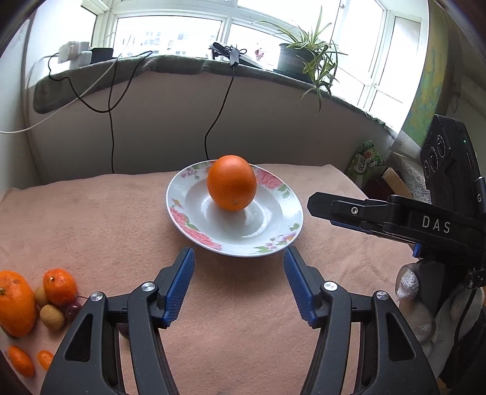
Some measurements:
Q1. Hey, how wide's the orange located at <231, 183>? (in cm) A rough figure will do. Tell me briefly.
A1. About 6 centimeters.

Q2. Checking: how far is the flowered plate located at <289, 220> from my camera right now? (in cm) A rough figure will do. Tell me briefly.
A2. Somewhere near 24 centimeters.

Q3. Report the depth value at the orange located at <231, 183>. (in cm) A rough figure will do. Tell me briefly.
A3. Around 21 centimeters.

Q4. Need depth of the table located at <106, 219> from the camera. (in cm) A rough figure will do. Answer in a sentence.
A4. It's roughly 20 centimeters from the lens.

